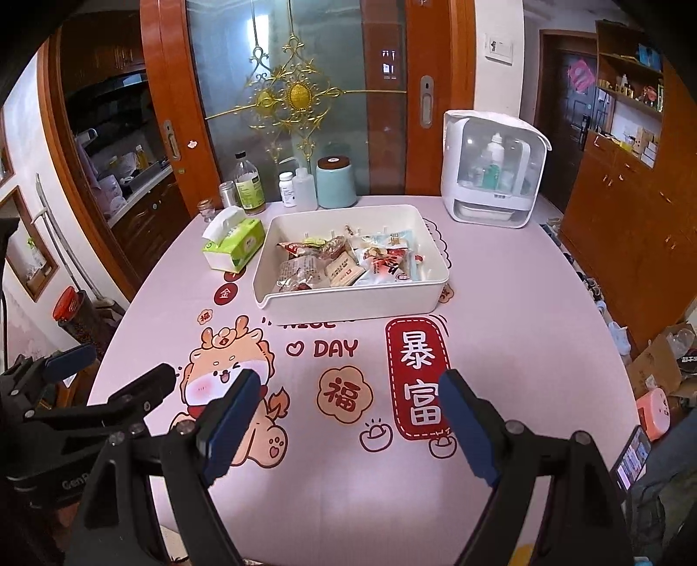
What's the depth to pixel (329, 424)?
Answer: roughly 33.3 cm
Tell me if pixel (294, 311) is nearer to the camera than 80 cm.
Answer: yep
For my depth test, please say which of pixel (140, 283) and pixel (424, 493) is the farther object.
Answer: pixel (140, 283)
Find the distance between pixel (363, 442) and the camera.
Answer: roughly 31.4 cm
